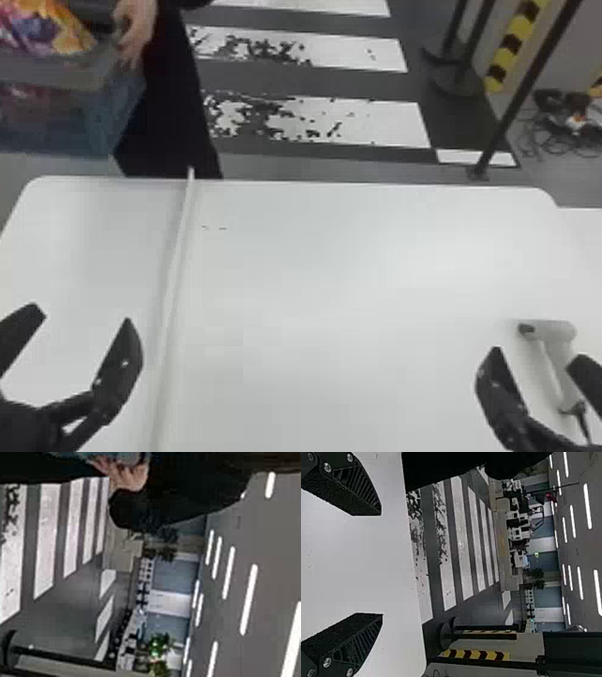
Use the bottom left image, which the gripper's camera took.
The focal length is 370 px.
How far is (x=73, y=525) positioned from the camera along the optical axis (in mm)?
4347

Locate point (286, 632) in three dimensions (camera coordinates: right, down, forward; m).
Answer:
(1.590, 0.818, 4.663)

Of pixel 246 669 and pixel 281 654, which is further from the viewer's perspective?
pixel 246 669

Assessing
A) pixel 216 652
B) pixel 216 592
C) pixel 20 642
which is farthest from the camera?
pixel 216 592

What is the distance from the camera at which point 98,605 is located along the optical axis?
22.920 ft

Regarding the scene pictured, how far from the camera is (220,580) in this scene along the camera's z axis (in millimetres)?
9774

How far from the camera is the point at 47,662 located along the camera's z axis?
325.1cm

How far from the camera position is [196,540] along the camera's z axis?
1454.5cm

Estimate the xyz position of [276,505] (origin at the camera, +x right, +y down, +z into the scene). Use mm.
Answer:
(1883, -913, 5970)

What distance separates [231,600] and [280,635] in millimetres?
3306

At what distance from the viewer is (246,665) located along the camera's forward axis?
20.052ft

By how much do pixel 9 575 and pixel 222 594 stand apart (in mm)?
7012

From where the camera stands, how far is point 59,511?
3.724 metres

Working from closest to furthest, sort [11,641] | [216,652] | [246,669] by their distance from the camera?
1. [11,641]
2. [246,669]
3. [216,652]

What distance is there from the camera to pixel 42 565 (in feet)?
11.216

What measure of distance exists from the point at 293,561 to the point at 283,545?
544mm

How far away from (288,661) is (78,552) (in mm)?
2805

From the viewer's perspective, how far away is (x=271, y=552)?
5.837m

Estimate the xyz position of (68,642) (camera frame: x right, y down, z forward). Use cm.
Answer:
(-113.0, 107.0, 485.9)

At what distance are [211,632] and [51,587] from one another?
21.954 ft

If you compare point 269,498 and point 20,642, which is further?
point 269,498

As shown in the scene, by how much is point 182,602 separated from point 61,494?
11256 millimetres

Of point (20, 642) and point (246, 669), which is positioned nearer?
point (20, 642)
